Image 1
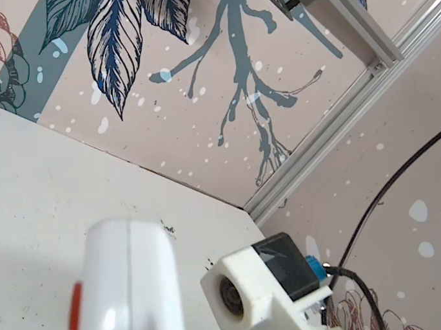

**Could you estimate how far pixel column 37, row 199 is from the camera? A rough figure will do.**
467 mm.

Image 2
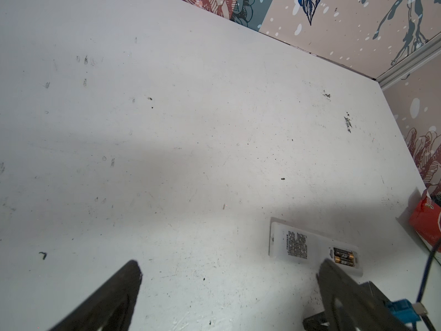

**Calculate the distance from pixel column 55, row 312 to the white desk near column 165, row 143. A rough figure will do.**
197 mm.

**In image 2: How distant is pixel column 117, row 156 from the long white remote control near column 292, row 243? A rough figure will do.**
272 mm.

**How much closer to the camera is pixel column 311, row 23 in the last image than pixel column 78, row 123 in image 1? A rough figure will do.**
174 mm.

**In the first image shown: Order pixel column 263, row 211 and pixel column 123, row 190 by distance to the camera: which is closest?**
Pixel column 123, row 190.

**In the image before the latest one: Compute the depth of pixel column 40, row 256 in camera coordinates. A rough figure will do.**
403 mm.

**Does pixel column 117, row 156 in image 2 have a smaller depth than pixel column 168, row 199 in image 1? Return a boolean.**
True

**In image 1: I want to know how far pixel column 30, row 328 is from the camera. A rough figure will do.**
337 mm.

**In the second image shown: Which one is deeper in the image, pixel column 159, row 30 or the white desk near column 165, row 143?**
Pixel column 159, row 30.

